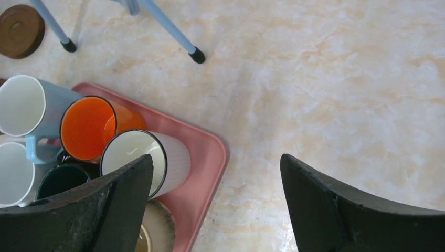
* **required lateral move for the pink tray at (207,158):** left
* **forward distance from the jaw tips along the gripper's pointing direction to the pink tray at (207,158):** 4.4 in
